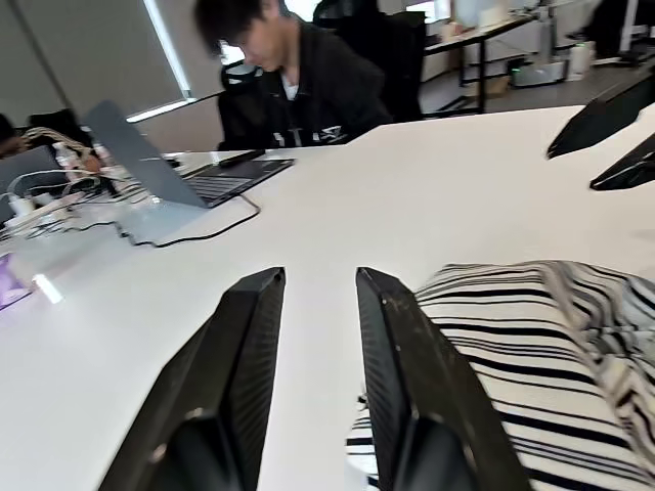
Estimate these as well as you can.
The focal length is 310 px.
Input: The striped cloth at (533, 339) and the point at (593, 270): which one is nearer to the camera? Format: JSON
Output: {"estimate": "striped cloth at (533, 339)"}
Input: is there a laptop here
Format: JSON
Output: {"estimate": true}
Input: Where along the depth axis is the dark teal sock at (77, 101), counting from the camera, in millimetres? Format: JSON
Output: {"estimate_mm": null}
